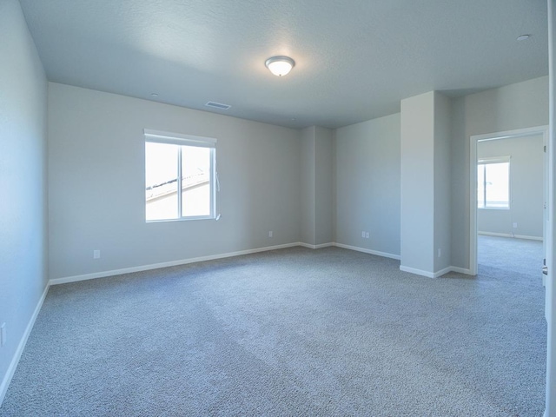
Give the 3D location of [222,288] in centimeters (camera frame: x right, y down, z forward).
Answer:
(-70, 102, 354)

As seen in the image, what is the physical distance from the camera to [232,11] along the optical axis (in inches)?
87.7

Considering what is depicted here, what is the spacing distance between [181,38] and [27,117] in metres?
1.53

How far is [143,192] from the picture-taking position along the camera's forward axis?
4.33m

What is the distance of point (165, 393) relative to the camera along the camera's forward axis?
1.68m

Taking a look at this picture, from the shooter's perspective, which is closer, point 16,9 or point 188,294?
point 16,9

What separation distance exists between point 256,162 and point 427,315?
3.99m

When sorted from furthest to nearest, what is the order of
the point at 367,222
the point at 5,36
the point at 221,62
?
the point at 367,222 > the point at 221,62 > the point at 5,36

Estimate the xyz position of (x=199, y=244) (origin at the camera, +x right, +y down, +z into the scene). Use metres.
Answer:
(-1.39, 0.64, 4.95)

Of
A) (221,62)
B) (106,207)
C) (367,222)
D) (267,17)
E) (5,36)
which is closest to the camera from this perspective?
(5,36)

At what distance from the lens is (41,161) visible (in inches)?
124

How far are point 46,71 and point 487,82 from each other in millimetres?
5443

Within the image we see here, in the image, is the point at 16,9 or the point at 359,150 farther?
the point at 359,150

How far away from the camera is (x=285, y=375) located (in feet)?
6.08

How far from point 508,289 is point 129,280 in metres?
4.92

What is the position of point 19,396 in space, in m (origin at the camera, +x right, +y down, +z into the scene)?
(-1.53, 1.11, 1.66)

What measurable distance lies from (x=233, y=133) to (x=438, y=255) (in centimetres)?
400

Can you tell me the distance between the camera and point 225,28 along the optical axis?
2432 millimetres

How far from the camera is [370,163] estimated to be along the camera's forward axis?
18.2ft

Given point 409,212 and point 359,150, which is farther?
point 359,150

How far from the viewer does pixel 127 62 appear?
305cm

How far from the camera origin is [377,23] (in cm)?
239

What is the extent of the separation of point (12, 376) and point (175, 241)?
114 inches
